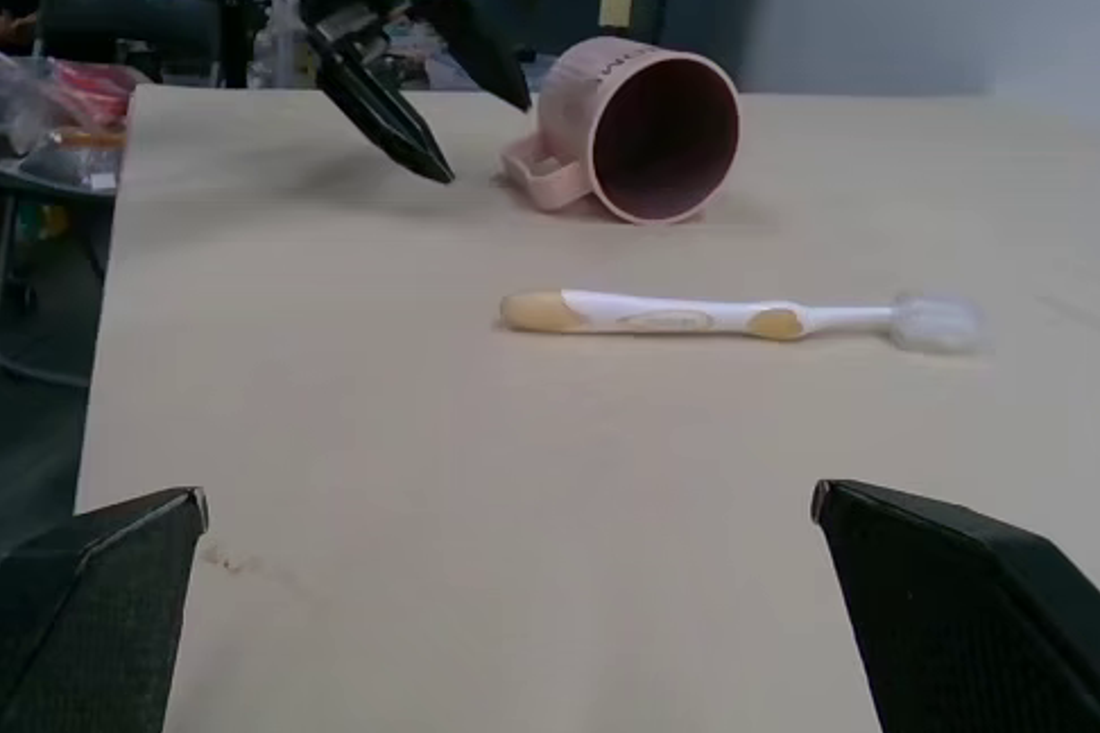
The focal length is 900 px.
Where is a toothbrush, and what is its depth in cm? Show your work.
Pixel: (716, 317)
Edge pixels: (501, 304), (980, 328)
Size in pixels = √((980 − 501)² + (328 − 304)²) = 480 px
Real size ≈ 18.0 cm
Depth = focal length × real size / size in pixels = 900 × 18.0 / 480 = 33.8 cm
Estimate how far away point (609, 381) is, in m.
0.300
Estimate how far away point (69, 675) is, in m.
0.068
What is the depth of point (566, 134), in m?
0.448
